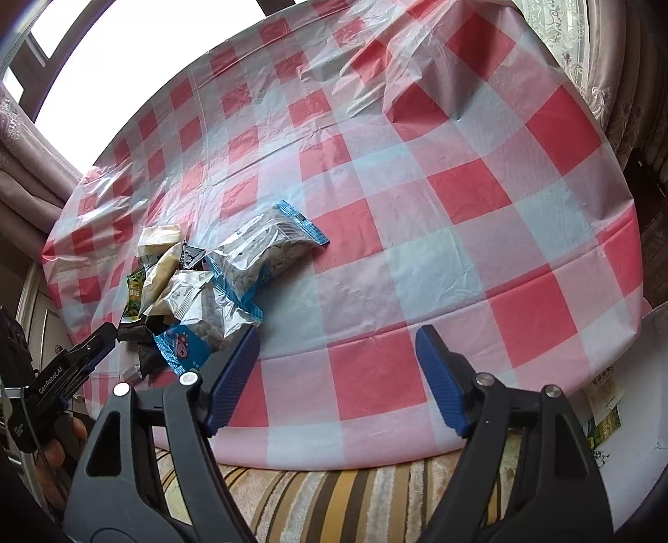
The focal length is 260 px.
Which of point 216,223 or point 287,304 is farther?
point 216,223

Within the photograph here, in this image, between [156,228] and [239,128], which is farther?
[239,128]

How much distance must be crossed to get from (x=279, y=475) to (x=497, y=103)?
341mm

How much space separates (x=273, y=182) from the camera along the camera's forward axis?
0.901 ft

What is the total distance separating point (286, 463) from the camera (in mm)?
133

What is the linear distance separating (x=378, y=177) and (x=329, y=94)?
0.582ft

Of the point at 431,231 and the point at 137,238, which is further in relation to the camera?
the point at 137,238

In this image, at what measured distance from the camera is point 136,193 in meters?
0.415

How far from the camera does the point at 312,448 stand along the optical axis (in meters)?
0.136

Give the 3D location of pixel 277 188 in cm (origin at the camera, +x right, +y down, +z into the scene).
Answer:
(-6.7, -7.8, 26.7)

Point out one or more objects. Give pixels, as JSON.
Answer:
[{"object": "striped cushion", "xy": [334, 493]}, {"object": "printed green-and-white box", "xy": [606, 414]}]

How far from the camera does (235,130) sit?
350 millimetres

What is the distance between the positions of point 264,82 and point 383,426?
0.471 m

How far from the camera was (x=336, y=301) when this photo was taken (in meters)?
0.183

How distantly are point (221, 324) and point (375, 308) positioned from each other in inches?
4.62

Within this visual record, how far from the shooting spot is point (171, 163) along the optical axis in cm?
39.7

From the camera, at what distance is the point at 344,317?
0.175 metres

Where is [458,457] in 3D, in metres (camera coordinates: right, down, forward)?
(0.070, 0.116, 0.105)
